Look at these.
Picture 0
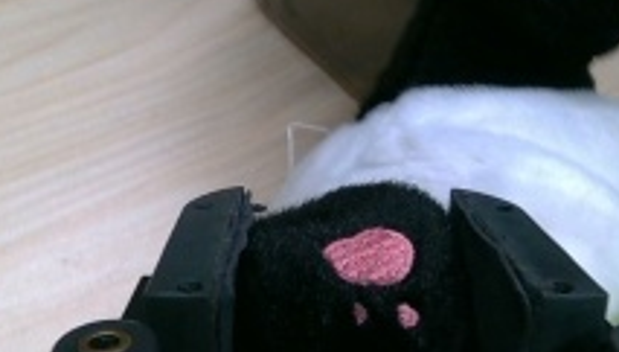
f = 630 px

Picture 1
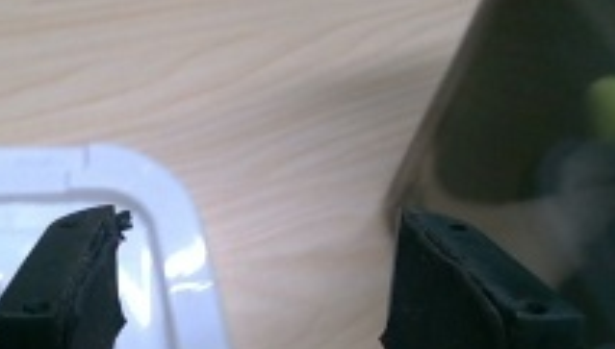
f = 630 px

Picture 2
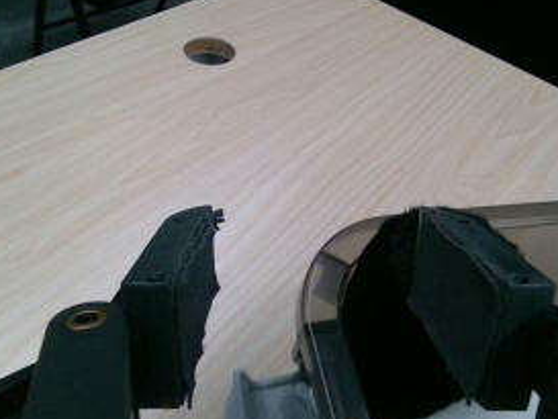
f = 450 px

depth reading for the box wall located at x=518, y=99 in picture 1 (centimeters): 19
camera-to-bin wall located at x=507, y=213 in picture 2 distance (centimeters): 15
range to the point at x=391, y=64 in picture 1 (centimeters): 33
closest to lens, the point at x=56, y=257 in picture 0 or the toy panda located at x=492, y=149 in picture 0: toy panda located at x=492, y=149 in picture 0
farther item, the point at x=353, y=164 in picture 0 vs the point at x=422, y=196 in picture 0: point at x=353, y=164 in picture 0
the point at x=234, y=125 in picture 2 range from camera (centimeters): 37
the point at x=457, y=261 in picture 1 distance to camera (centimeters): 9
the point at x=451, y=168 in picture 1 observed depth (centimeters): 22
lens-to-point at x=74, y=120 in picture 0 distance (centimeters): 24
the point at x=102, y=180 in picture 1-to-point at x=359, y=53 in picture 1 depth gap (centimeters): 12
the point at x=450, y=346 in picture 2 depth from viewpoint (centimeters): 9
